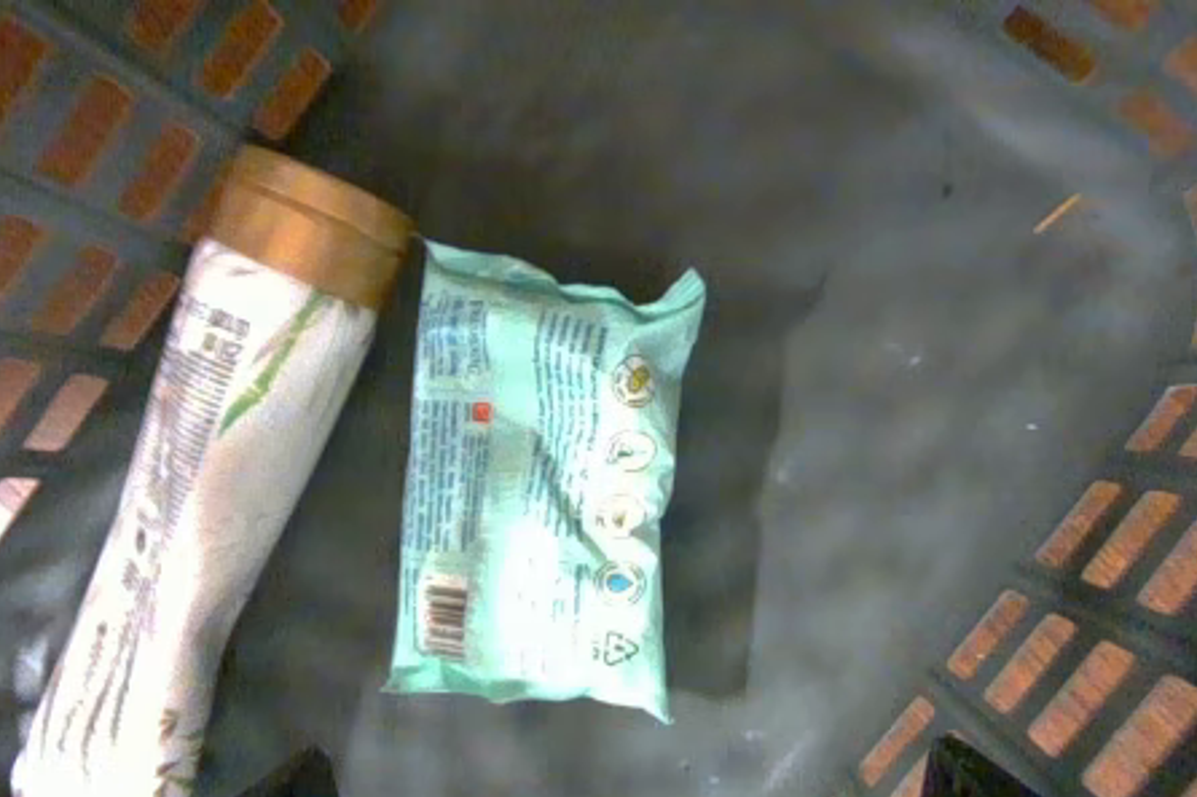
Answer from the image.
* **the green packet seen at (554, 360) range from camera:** 0.21 meters
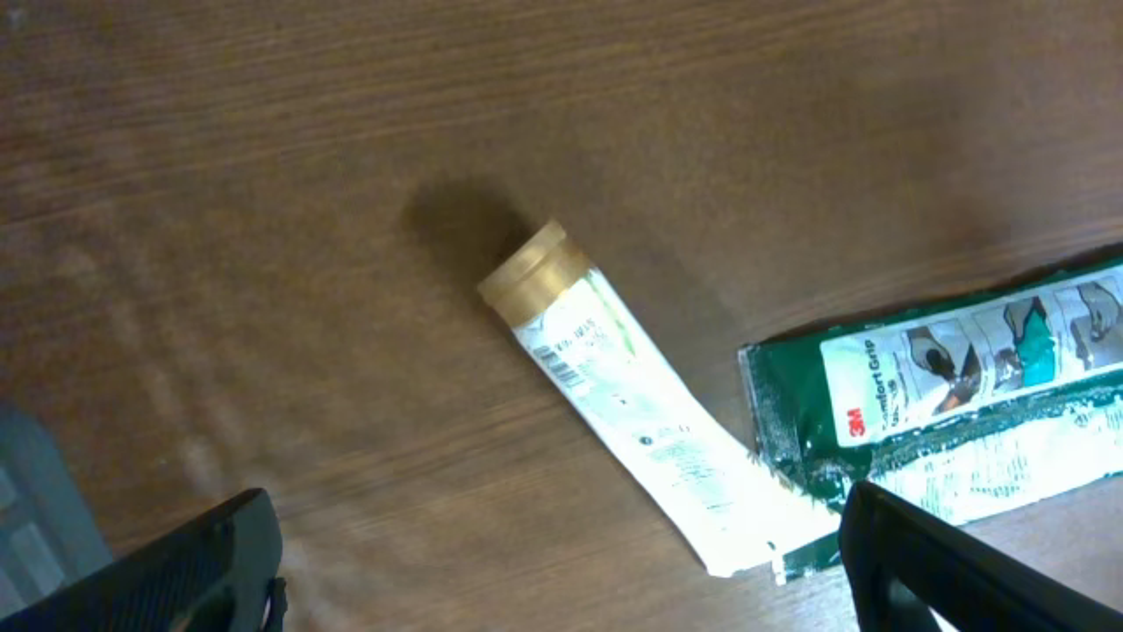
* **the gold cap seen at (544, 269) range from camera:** 0.24 meters
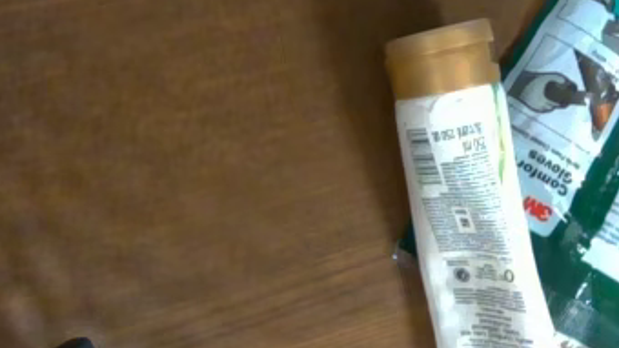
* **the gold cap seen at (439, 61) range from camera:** 0.24 meters
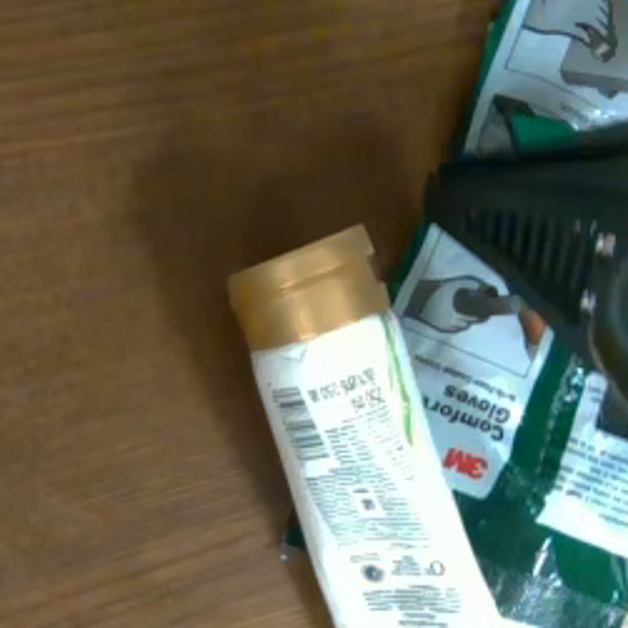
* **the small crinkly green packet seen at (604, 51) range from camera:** 0.28 meters
